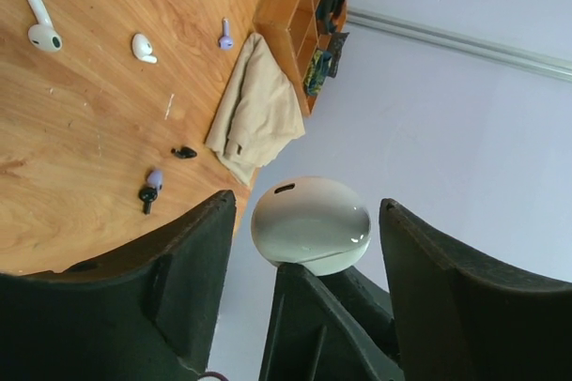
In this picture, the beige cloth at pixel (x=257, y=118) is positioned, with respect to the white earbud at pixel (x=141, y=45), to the right.
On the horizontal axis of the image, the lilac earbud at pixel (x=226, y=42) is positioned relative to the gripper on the left.
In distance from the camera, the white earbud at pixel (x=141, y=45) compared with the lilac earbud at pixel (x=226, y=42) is closer.
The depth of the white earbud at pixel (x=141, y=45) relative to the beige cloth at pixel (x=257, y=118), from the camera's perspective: closer.
